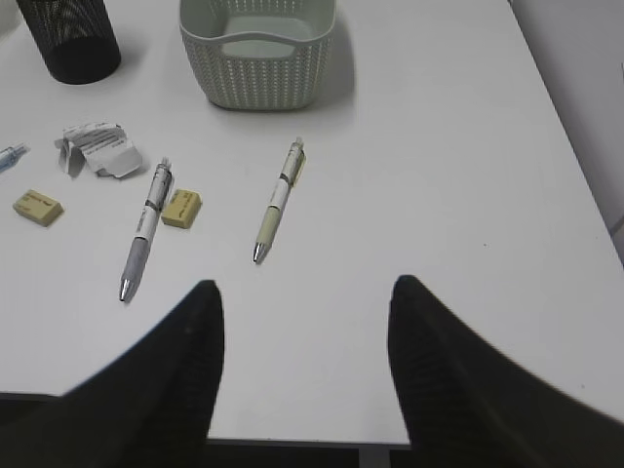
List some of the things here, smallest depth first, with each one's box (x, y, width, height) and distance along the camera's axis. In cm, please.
gray pen: [119, 158, 54, 144]; 36.6 cm
small yellow block: [14, 190, 49, 36]; 40.0 cm
small yellow block: [162, 189, 40, 40]; 40.5 cm
crumpled white paper: [55, 123, 87, 55]; 42.3 cm
blue pen: [0, 143, 29, 30]; 43.8 cm
beige pen: [253, 137, 52, 127]; 44.1 cm
gray plastic basket: [180, 0, 156, 110]; 46.0 cm
black mesh cup: [18, 0, 103, 84]; 48.8 cm

